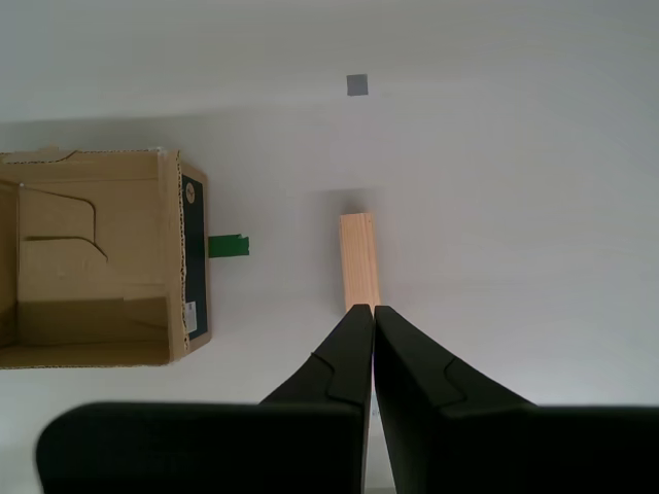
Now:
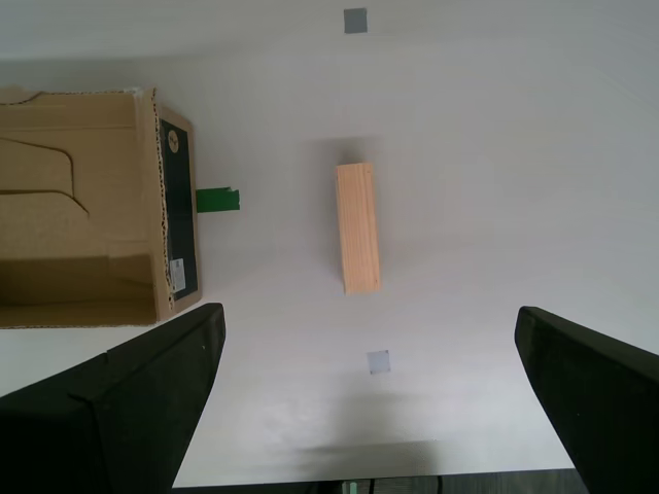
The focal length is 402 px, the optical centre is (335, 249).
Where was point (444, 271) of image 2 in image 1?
[442, 313]
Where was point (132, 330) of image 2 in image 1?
[144, 370]
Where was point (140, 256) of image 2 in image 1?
[154, 299]
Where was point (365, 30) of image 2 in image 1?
[366, 92]
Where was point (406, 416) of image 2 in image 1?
hidden
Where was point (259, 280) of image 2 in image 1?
[266, 322]
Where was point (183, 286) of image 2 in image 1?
[195, 328]
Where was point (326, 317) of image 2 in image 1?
hidden
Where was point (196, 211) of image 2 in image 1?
[208, 256]
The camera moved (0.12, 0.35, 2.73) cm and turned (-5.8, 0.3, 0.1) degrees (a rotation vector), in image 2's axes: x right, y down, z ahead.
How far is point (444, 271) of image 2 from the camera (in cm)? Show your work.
In image 1: (442, 313)
Lens distortion: small
With the camera's turn undone = (442, 313) rotated by (5.8, -0.3, -0.1) degrees = (439, 272)
Parallax in x = 439 − 444 = -5 px, too small to triangulate
Estimated depth ≈ 45.2 cm
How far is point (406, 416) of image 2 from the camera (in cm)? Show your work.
In image 1: hidden, so can't triangulate
Estimated depth ≈ 46.3 cm
